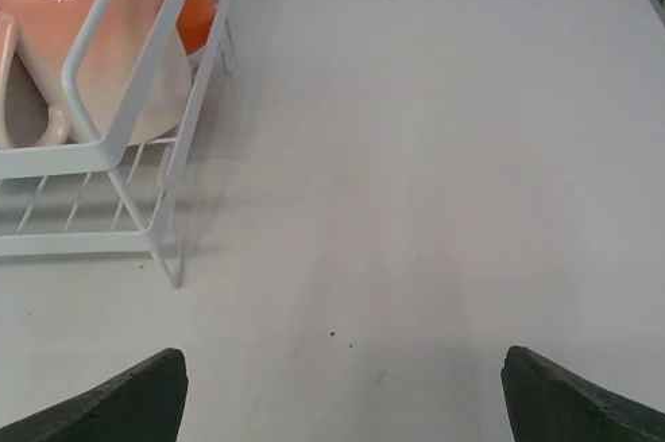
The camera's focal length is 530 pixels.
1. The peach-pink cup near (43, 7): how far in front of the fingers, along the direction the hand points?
18.4 centimetres
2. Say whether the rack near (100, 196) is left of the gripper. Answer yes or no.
yes
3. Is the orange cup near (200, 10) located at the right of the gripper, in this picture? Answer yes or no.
no
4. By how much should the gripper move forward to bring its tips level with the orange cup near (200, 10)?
30.2 centimetres
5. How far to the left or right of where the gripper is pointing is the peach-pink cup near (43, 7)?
left: 14.5 centimetres
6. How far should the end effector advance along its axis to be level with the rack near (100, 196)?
19.4 centimetres
